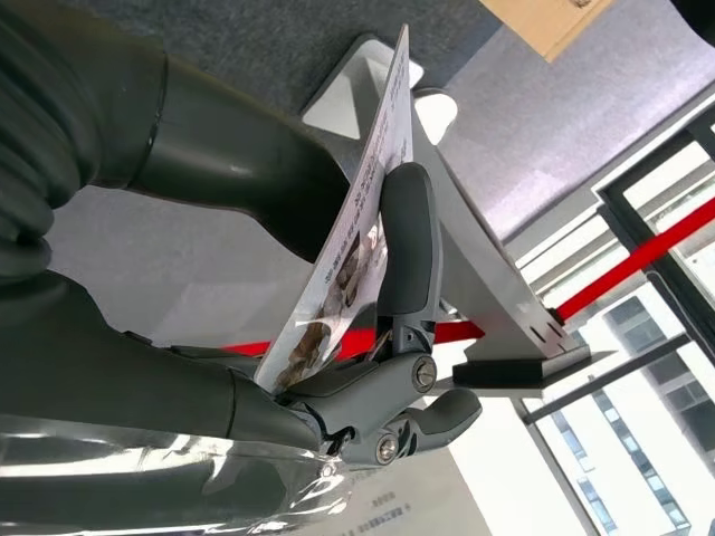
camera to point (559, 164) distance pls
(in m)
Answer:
2.565 metres
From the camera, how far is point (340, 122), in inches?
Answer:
59.5 inches
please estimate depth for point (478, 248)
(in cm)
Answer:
119.8 centimetres
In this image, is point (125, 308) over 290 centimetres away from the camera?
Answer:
no
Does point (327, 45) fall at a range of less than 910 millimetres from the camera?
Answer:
no
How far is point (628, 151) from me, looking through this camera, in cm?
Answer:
277.5 centimetres
